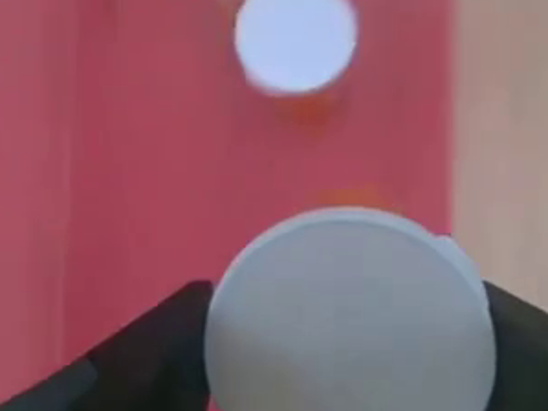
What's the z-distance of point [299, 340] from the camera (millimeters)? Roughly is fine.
94
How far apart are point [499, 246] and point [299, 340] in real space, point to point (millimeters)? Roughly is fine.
204
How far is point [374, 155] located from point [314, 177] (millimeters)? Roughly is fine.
30
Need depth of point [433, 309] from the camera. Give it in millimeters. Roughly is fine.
91
